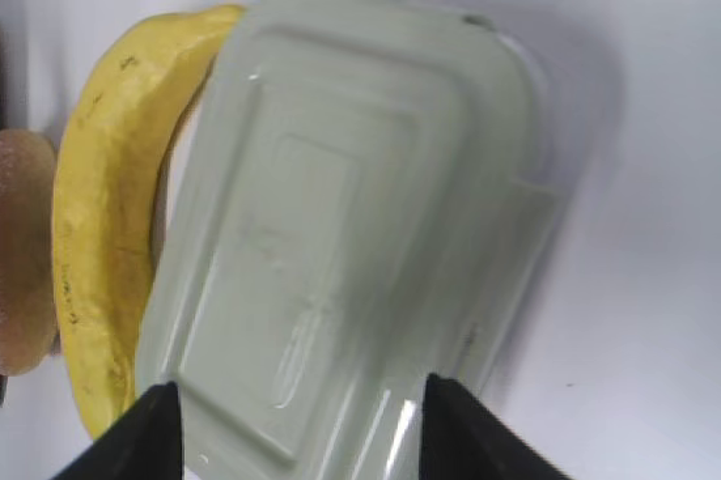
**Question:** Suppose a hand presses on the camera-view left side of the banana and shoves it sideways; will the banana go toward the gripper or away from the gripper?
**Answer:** Toward the gripper

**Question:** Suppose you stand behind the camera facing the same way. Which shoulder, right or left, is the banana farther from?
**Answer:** Right

